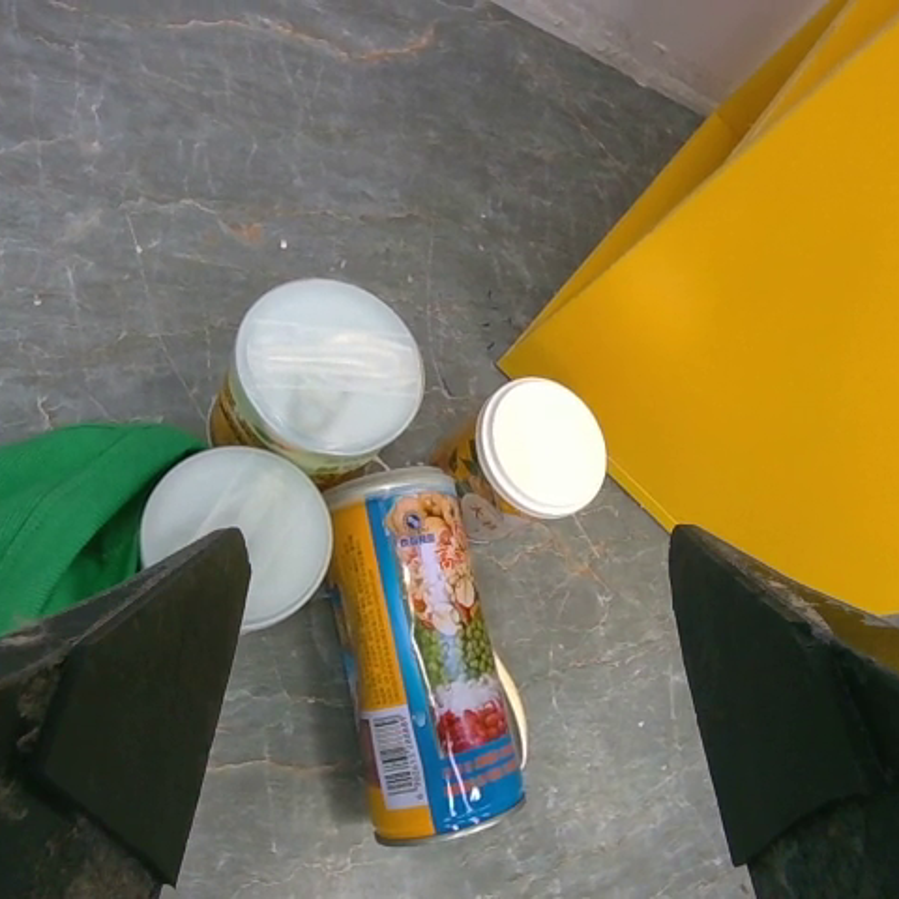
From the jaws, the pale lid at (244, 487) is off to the left as seen in the photo.
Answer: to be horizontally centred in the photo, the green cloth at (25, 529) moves right.
